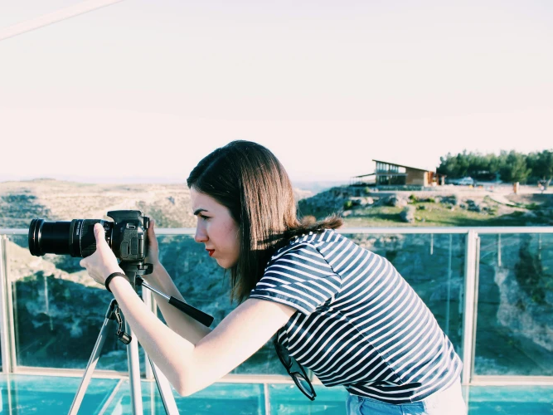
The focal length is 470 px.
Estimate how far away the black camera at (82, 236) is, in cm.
131.2
